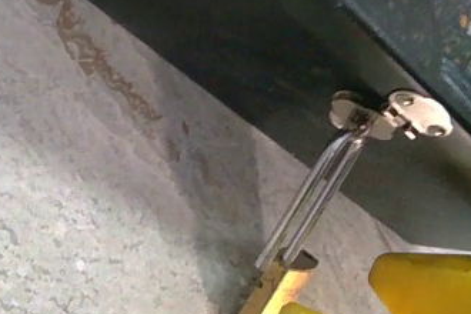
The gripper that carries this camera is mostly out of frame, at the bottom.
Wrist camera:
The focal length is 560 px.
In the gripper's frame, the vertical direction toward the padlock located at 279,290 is down.
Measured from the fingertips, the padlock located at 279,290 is 10.8 centimeters away.
